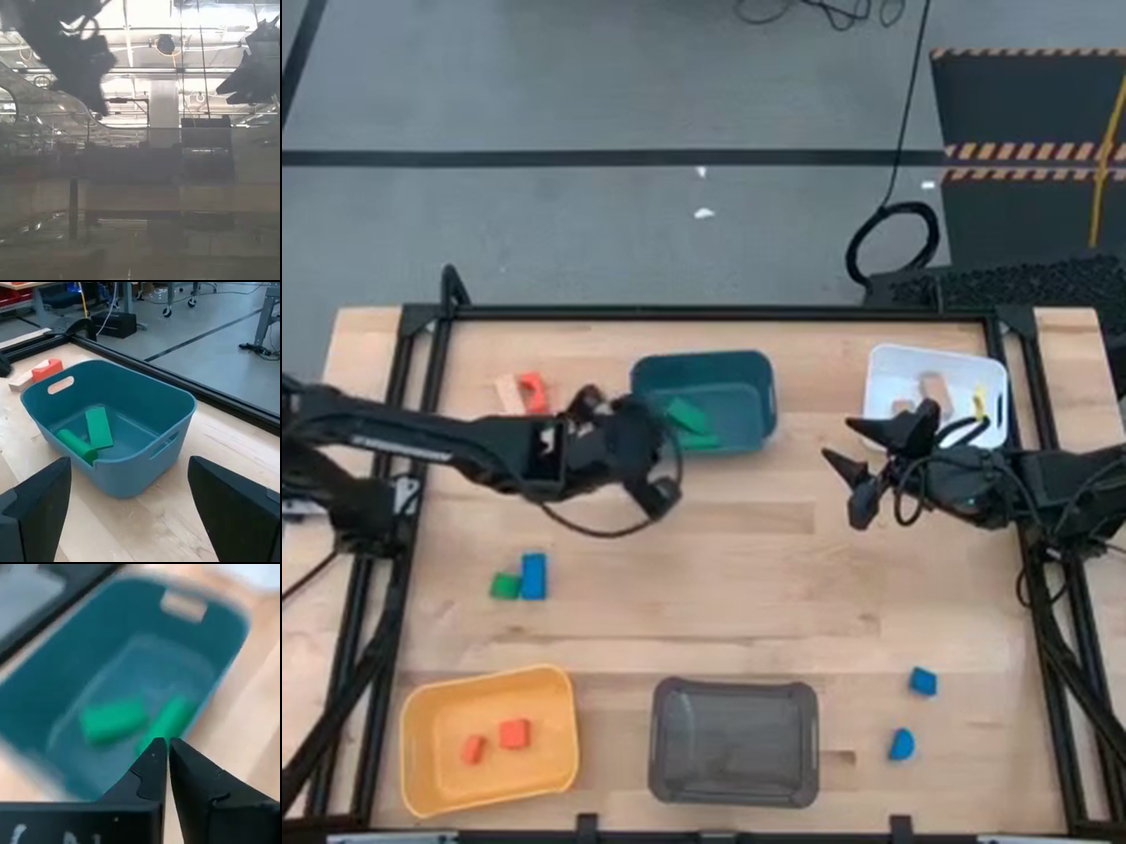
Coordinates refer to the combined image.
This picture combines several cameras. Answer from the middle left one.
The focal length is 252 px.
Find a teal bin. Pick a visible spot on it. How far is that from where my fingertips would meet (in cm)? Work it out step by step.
Where the fingertips would meet: pixel (128, 465), depth ~ 10.9 cm
Teal bin: pixel (170, 409), depth ~ 31.5 cm
Forward = object depth - fingertip depth = 31.5 - 10.9 = 20.6 cm
Right of the fingertips ~ 7.3 cm
Down from the fingertips ~ -3.5 cm
Distance = sqrt(forward**2 + right**2 + down**2) = sqrt(20.6**2 + 7.3**2 + (-3.5)**2) = 22.1 cm
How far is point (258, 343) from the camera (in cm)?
236.8
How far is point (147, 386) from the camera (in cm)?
33.2
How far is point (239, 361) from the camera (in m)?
2.237
